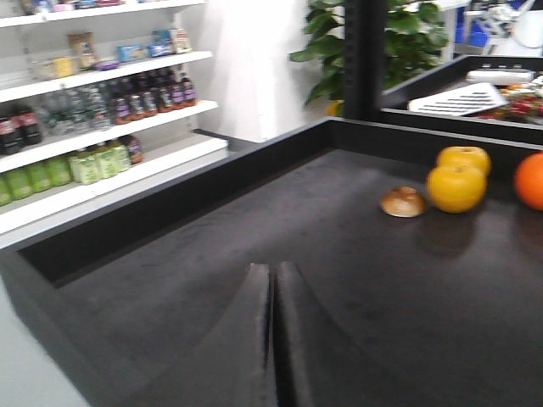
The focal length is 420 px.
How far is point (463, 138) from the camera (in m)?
0.789
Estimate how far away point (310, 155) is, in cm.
95.8
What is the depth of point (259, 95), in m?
2.525
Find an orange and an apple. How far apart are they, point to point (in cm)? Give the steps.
Orange: pixel (529, 175), depth ≈ 64.6 cm
Apple: pixel (456, 186), depth ≈ 64.7 cm
Offset across the image ≈ 10.9 cm
Depth offset = 64.7 − 64.6 = 0.1 cm
Distance = √(offset across the image² + depth offset²) = √(10.9² + 0.1²) = 10.9 cm
